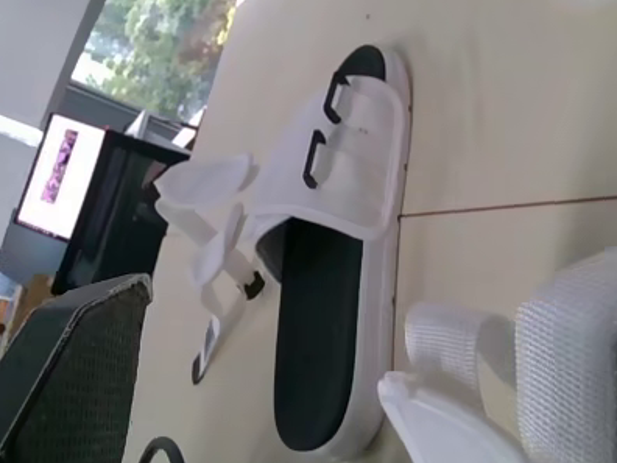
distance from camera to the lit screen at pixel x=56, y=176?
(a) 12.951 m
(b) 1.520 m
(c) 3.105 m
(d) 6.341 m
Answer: b
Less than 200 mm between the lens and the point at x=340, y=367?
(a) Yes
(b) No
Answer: b
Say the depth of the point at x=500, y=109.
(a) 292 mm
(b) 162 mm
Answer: a
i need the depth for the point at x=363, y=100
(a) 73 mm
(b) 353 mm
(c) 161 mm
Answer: b
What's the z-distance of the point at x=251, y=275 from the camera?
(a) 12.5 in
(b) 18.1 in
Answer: b
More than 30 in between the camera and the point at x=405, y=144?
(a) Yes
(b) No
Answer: b
